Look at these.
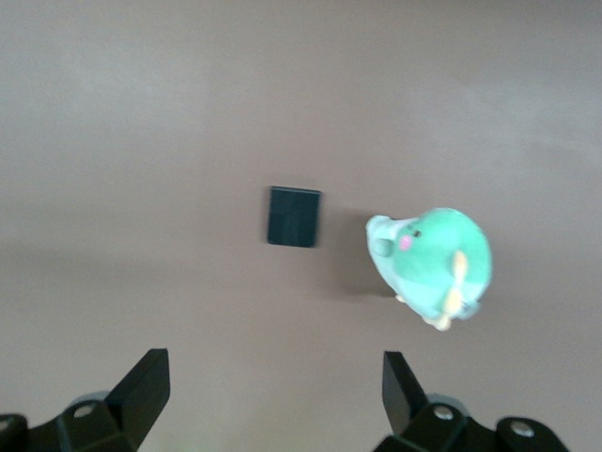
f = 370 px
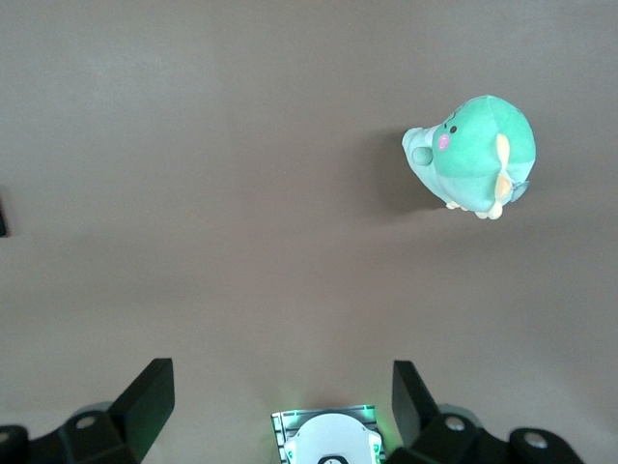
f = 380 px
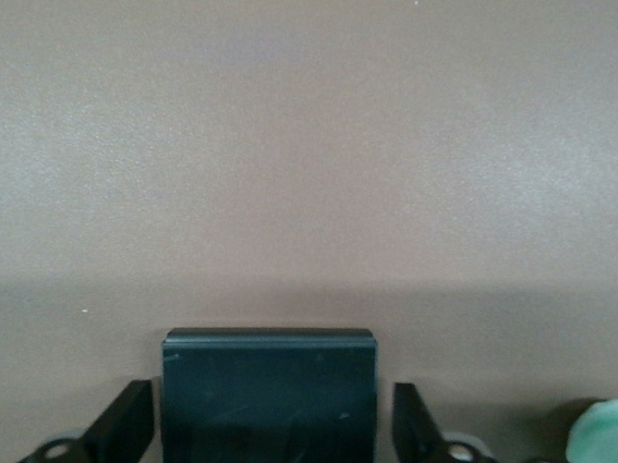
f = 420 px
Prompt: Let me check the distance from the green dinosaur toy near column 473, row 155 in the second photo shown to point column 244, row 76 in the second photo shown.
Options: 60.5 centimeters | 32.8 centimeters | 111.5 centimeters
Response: 32.8 centimeters

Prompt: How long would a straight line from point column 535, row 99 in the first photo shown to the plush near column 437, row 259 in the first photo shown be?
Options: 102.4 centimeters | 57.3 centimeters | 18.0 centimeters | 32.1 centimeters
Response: 32.1 centimeters

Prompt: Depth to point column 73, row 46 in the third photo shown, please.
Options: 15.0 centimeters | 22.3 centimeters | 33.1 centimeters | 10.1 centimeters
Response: 15.0 centimeters

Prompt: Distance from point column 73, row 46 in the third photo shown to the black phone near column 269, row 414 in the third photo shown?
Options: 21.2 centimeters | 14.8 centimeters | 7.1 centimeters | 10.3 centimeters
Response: 14.8 centimeters

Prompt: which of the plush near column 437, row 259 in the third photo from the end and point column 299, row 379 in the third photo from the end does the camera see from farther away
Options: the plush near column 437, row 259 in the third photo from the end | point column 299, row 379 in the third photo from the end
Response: point column 299, row 379 in the third photo from the end

